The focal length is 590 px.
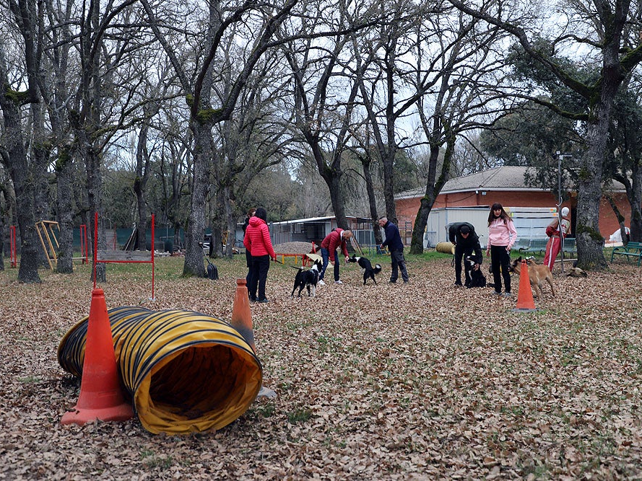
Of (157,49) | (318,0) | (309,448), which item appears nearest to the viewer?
(309,448)

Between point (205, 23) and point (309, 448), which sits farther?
point (205, 23)

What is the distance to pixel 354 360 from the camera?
6625 millimetres

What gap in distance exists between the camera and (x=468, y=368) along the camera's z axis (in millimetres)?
6086

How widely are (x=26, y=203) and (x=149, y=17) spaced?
5708mm

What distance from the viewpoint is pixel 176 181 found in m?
42.8

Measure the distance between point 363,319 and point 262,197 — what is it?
38.1 metres

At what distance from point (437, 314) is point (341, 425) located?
206 inches

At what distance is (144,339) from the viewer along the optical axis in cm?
461

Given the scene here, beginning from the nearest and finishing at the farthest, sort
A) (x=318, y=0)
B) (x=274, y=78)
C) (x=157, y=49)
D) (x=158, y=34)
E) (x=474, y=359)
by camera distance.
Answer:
(x=474, y=359), (x=318, y=0), (x=158, y=34), (x=157, y=49), (x=274, y=78)

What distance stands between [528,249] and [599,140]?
9.20 m

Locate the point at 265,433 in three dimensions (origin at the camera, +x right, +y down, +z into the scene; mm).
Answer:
(-419, 1460, 4489)

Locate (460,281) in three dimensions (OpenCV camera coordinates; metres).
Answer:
(3.14, 0.93, 13.37)

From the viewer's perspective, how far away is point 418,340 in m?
7.59

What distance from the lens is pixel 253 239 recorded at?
432 inches

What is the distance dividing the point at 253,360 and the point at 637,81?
24142 mm

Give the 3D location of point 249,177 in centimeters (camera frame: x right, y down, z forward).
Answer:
(-359, -319, 2985)

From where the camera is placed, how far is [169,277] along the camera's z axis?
1698cm

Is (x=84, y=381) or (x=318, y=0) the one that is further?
(x=318, y=0)

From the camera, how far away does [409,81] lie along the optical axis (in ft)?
71.9

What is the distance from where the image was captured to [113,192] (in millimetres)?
49148

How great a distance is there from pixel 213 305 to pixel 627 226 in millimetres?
35767

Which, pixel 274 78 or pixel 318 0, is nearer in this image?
pixel 318 0
